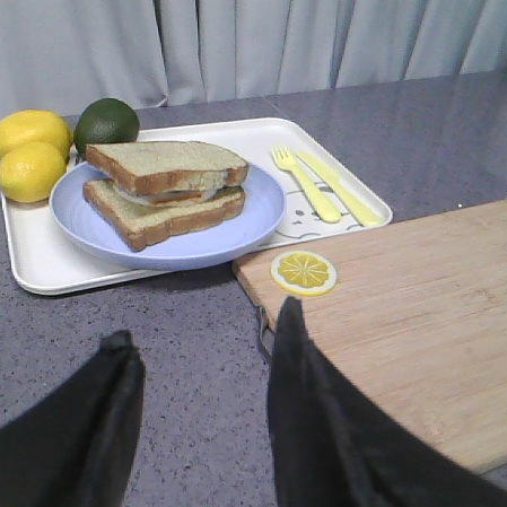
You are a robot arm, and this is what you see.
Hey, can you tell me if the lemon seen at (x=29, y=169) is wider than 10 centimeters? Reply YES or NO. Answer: NO.
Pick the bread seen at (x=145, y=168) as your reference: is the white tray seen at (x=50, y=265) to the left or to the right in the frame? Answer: Left.
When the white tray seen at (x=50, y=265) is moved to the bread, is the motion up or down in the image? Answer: Up.
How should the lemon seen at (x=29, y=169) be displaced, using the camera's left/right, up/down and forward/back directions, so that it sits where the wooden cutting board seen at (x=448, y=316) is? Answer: 36.8 centimeters right, then 13.0 centimeters down, then 8.8 centimeters back.
